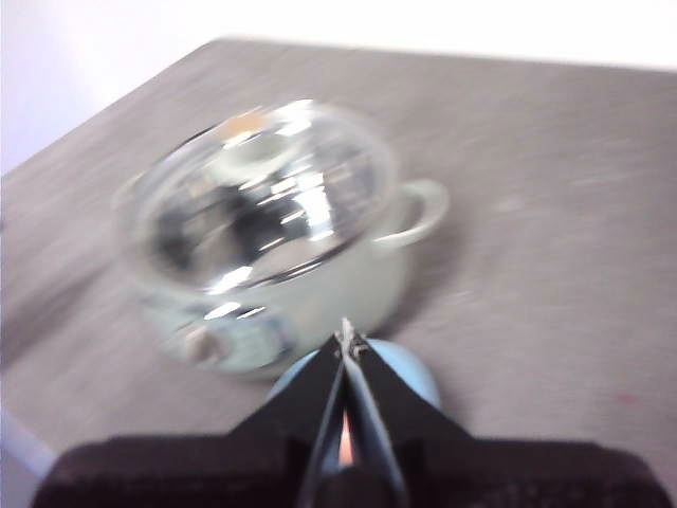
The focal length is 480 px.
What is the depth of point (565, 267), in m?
0.464
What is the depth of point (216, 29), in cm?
104.5
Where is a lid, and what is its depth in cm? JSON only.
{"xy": [261, 196], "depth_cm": 51.1}
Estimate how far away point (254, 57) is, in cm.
93.5
